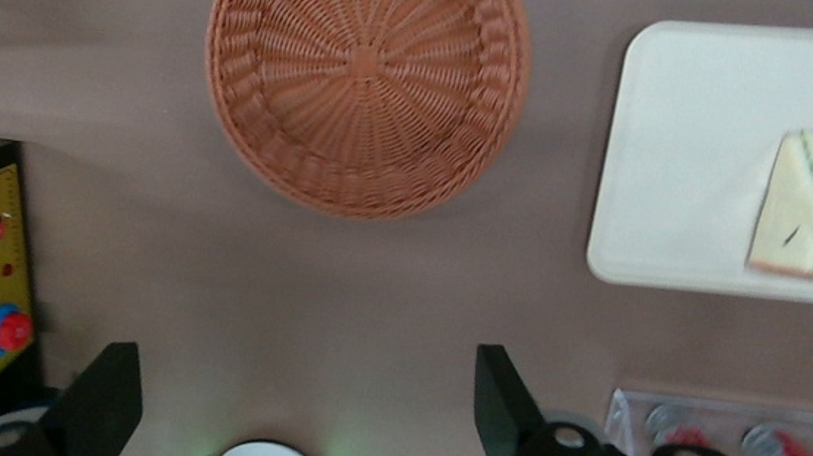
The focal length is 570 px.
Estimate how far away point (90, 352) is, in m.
0.709
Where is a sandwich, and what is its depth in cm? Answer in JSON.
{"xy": [785, 228], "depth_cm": 56.6}
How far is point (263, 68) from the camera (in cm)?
56.8
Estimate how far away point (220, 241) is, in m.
0.643
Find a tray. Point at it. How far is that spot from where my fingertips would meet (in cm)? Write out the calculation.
Where the fingertips would meet: pixel (312, 352), depth ≈ 16.3 cm
Tray: pixel (680, 164), depth ≈ 56.1 cm
Ahead = object depth − fingertip depth = 56.1 − 16.3 = 39.8 cm
Right of the fingertips ≈ 33.5 cm
Down from the fingertips ≈ -5.8 cm
Distance = √(ahead² + right² + down²) = √(39.8² + 33.5² + (-5.8)²) = 52.3 cm
